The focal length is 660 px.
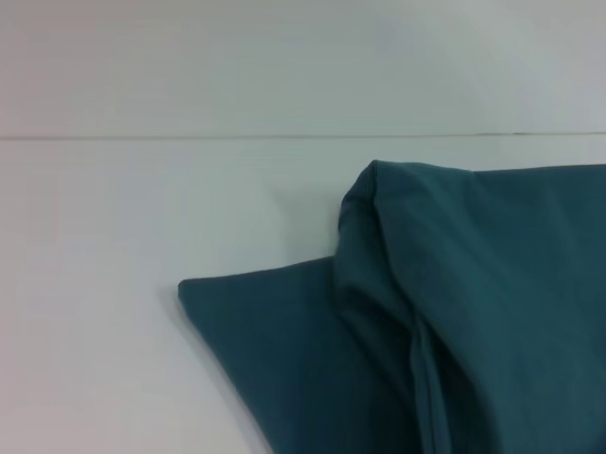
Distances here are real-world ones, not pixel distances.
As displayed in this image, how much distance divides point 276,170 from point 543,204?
157 millimetres

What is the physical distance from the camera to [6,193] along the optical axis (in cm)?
30.6

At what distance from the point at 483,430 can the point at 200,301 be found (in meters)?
0.124

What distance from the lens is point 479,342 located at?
28.3cm

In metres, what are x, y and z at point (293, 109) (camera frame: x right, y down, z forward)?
(-0.006, -0.075, 0.424)

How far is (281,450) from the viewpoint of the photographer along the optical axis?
0.799ft

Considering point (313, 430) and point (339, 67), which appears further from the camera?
point (339, 67)

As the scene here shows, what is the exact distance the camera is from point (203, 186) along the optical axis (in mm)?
345

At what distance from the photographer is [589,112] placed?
530 mm

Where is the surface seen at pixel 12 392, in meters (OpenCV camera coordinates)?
(-0.102, 0.058, 0.235)

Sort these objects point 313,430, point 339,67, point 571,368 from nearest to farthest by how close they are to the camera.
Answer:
point 313,430 < point 571,368 < point 339,67

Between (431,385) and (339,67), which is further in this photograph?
(339,67)

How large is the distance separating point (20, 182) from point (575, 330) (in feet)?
0.888

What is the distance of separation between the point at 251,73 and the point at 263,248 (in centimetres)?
16.9

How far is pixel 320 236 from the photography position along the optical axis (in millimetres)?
338

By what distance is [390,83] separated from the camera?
485 millimetres

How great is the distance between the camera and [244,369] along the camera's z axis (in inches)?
10.43

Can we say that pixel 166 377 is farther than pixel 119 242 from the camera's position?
No

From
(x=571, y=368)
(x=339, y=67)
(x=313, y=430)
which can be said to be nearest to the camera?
(x=313, y=430)

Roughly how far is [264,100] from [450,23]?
0.260 meters

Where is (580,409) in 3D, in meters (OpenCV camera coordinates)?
(0.114, 0.075, 0.277)

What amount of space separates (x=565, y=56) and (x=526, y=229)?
31.1 cm

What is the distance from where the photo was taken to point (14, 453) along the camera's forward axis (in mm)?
220
